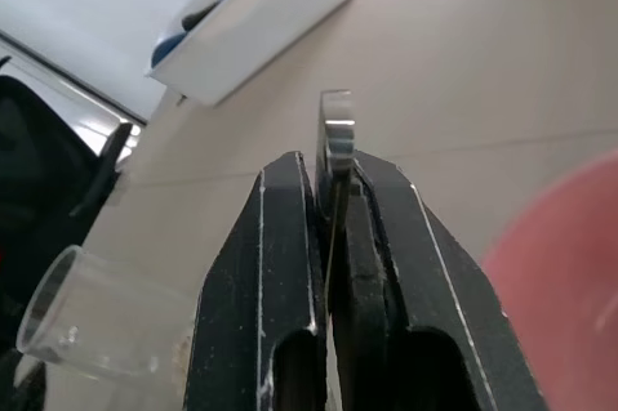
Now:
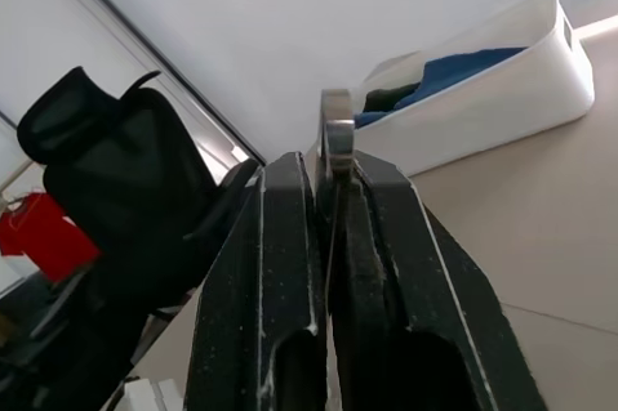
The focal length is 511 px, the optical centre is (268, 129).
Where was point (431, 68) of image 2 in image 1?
out of view
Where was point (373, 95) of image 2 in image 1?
[187, 21]
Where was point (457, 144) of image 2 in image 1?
[260, 47]
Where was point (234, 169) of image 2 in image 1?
[111, 136]
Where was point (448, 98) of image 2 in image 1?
[233, 4]
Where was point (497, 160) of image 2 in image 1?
[296, 52]
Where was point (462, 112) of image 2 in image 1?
[251, 15]
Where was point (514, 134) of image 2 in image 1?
[303, 25]
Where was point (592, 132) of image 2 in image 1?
[359, 5]
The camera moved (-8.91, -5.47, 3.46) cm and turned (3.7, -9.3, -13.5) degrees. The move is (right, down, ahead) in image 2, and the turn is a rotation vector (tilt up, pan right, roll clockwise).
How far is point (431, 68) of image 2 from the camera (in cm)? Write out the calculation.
Same point in image 1: out of view, so can't triangulate
Depth ≈ 52.7 cm
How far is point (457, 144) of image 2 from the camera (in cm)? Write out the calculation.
Same point in image 1: (260, 47)
Lens distortion: small
Corrected for the turn = (260, 47) rotated by (-3.7, 9.3, 13.5) degrees = (358, 90)
Shift in x = 358 - 457 = -99 px
Pixels from centre = 358 - 268 = 90 px
Depth = (focal length * move right - pixels from centre * move ahead) / shift = (511 * (-8.91) - 90 * 3.46) / (-99) = (-4553.01 - 311.4) / (-99) = -4864.41 / (-99) = 49.1 cm
